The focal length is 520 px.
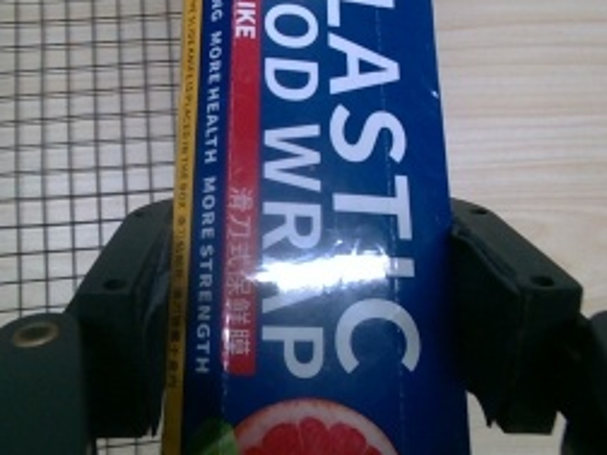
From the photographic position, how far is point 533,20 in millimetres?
293

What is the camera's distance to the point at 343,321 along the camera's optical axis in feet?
0.269

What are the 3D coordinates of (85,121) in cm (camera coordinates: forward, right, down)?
(24.8, -10.8, -5.3)

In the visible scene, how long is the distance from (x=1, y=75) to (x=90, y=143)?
0.186ft

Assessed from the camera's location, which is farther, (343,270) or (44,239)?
(44,239)

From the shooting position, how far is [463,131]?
0.279 m

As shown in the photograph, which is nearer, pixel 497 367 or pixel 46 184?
pixel 497 367

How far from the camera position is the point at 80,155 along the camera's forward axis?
246 mm

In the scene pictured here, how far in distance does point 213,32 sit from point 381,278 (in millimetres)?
51

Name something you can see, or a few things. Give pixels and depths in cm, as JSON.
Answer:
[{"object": "plastic wrap box", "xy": [323, 157], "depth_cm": 8.8}]

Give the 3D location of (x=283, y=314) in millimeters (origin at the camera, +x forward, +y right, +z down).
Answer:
(80, -3, 13)

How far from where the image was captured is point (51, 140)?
245 mm

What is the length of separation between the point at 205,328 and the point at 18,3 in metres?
0.252

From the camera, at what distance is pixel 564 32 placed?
0.295 metres

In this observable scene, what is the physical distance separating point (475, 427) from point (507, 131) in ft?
0.492

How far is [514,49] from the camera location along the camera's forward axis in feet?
0.948

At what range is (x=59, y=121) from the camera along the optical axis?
0.246 metres
